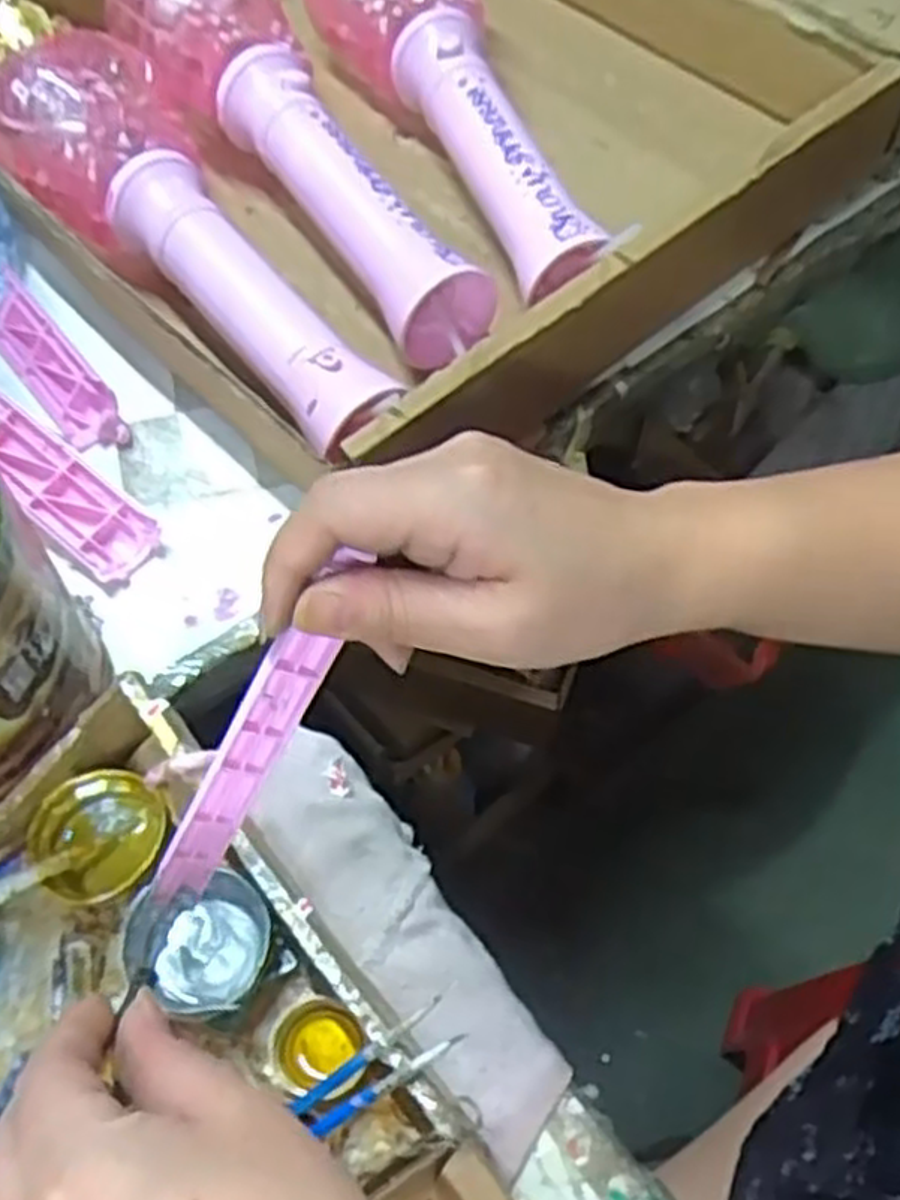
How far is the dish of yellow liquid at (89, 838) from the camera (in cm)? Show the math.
Opposite edges: (26, 837), (166, 837)
Actual size ~ 5.1 cm
Size in the image = 166 - 26 = 140 px
Focal length ~ 1050 px
Distance = focal length * actual size / size in the image = 1050 * 5.1 / 140 = 38.2 cm
